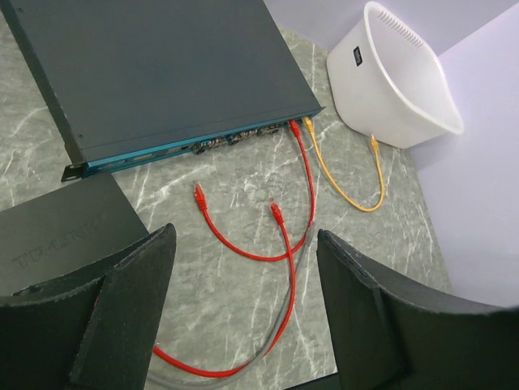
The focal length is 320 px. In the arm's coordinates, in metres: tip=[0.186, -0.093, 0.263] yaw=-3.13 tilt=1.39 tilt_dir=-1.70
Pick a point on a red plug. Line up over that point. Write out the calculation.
Red plug: pixel (199, 194)
Where the gripper would land: (111, 299)
Error right in the picture ≈ 0.080 m
Error up in the picture ≈ 0.142 m
Picture right, in the arm's axes = (cos(yaw), sin(yaw)) = (cos(-3.13), sin(-3.13)) = (-1.000, -0.012)
Picture up, in the arm's axes = (-sin(yaw), cos(yaw)) = (0.012, -1.000)
Move = error right * picture right + error up * picture up = 0.080 * (-1.000, -0.012) + 0.142 * (0.012, -1.000) = (-0.078, -0.143) m
New position = tip + move = (0.186, -0.093) + (-0.078, -0.143) = (0.108, -0.236) m
Length of the move = sqrt((-0.078)^2 + (-0.143)^2) = 0.163 m
Already lined up (within 0.02 m)? 0.163 >= 0.02, so no
